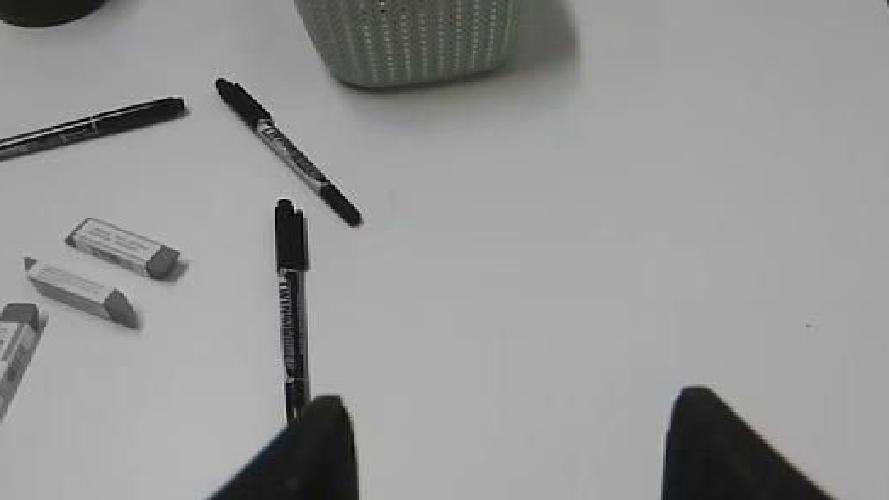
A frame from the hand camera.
the eraser @ (96,237) range from camera (centimetres) = 43
L/R offset to the eraser @ (96,237) (centimetres) = left: 21
